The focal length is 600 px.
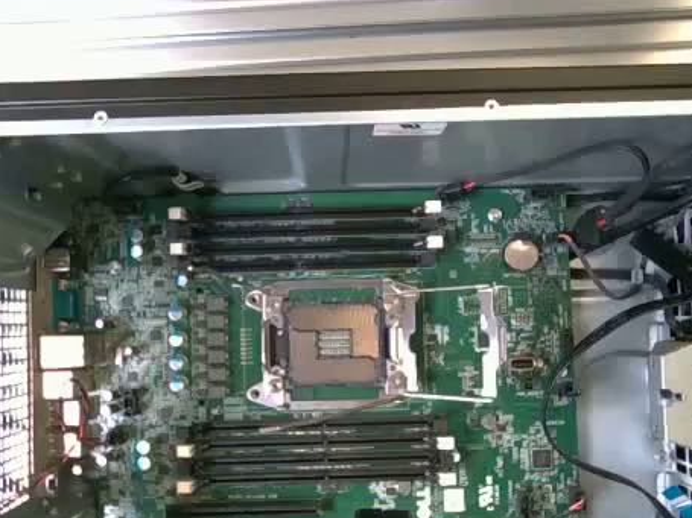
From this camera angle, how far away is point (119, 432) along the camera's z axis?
0.342 meters

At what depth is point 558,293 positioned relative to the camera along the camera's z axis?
360mm

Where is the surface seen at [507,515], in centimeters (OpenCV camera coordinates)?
(9.6, 15.2, 34.5)

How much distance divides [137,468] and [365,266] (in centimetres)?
18.2

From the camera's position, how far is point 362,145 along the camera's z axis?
0.920 feet

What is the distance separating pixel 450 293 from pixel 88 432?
230 mm

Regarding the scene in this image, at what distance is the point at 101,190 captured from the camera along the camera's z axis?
0.343m

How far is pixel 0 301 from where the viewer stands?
0.956ft

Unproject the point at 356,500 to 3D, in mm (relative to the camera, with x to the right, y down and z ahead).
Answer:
(6, 143, 345)

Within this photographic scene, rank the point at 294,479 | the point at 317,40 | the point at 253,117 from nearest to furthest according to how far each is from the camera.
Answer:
the point at 253,117 → the point at 294,479 → the point at 317,40

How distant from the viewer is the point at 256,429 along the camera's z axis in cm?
34.7

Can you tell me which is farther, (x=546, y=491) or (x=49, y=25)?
(x=49, y=25)

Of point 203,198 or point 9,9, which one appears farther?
point 9,9

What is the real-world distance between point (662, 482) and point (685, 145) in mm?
216

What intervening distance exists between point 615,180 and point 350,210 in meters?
0.152

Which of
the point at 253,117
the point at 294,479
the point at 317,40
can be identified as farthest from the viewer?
the point at 317,40

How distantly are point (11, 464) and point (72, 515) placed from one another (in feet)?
0.157

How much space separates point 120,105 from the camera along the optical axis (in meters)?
0.214

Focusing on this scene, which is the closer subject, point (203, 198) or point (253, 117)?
point (253, 117)

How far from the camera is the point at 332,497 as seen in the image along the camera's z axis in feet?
1.132

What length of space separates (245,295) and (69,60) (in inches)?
7.69

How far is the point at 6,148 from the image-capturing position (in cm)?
24.5

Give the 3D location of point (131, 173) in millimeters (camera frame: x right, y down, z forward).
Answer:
(-113, -45, 316)
